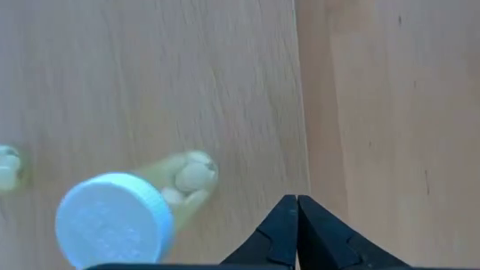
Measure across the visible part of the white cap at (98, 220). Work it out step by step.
True size ~ 2.9 cm
Edges: (55, 225), (172, 214)
Size in the image = sqrt((172 - 55)**2 + (225 - 214)**2) = 118 px
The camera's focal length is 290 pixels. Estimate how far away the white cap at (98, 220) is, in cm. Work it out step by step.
Depth = focal length * true size / size in the image = 290 * 2.9 / 118 = 7.1 cm
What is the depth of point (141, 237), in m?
0.07
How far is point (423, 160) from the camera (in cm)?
26.3
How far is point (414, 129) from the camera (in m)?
0.26
